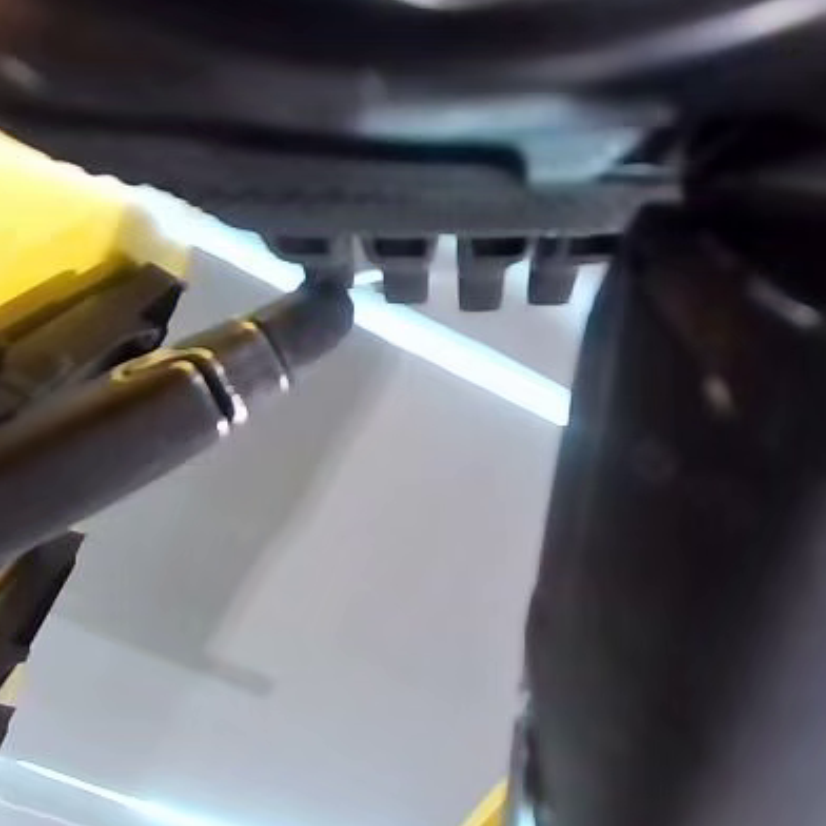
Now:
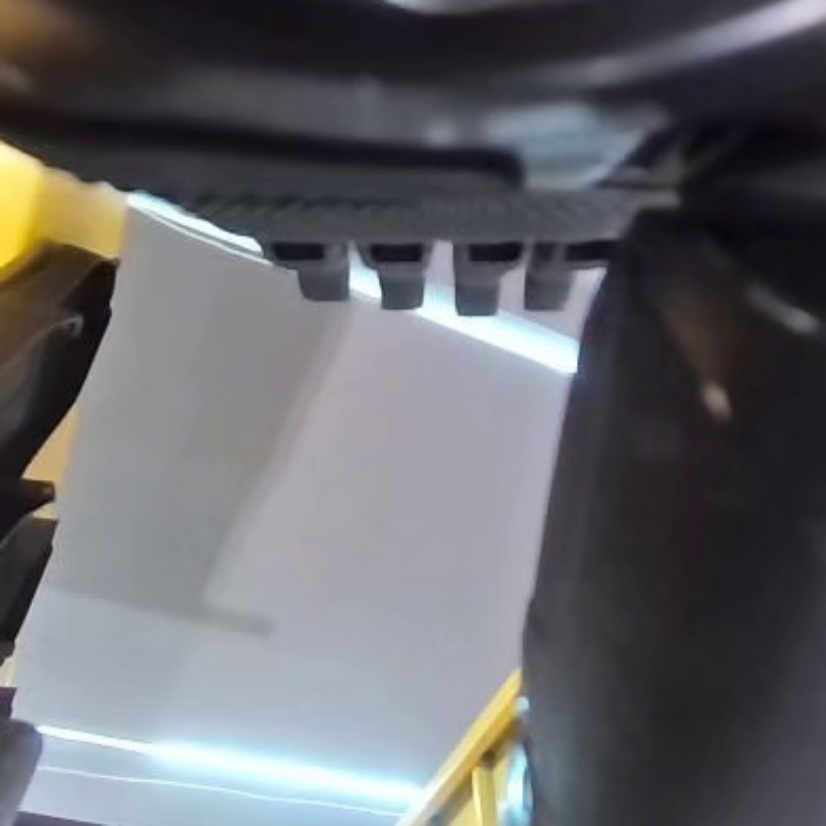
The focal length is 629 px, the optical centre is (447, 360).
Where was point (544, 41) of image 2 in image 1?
on the gripper
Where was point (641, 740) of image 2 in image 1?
on the gripper
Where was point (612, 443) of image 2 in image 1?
on the gripper
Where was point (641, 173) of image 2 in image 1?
on the gripper
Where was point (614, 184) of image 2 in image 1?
on the gripper
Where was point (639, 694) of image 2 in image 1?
on the gripper
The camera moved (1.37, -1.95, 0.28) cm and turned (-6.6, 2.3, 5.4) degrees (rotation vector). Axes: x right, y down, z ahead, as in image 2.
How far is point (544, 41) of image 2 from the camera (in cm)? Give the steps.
Same point in image 1: it moves with the camera, so can't triangulate
Depth ≈ 4.9 cm
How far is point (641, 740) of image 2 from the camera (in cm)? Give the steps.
Same point in image 1: it moves with the camera, so can't triangulate
Depth ≈ 6.0 cm
